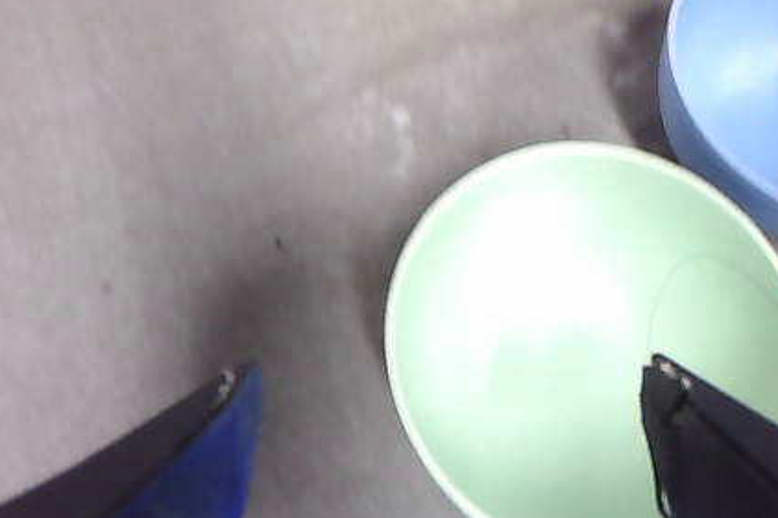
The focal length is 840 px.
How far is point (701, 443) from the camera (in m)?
0.108
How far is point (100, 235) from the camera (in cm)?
37.6
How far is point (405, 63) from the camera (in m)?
0.426
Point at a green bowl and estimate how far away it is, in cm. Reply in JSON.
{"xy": [564, 261], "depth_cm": 36.4}
